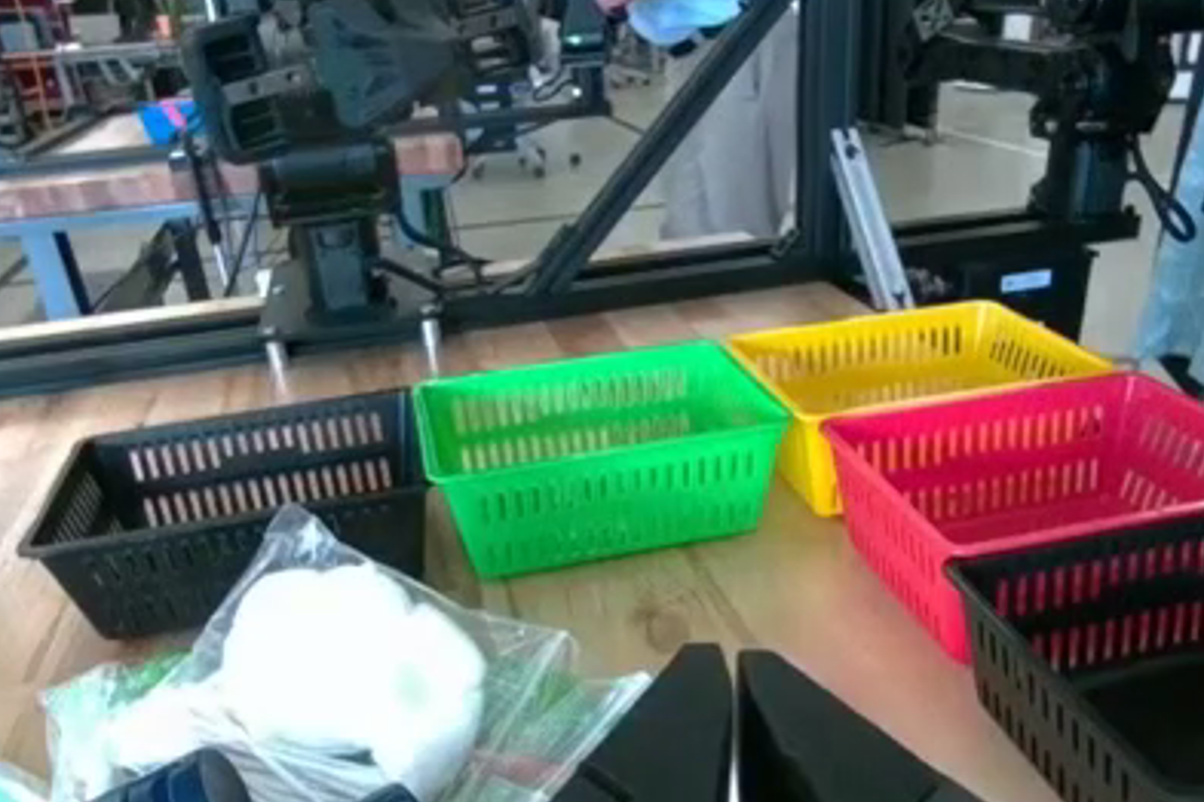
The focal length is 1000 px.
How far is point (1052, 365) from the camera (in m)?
0.490
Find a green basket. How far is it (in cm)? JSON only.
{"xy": [549, 482], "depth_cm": 40.3}
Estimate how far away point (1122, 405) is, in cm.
44.6
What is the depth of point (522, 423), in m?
0.498
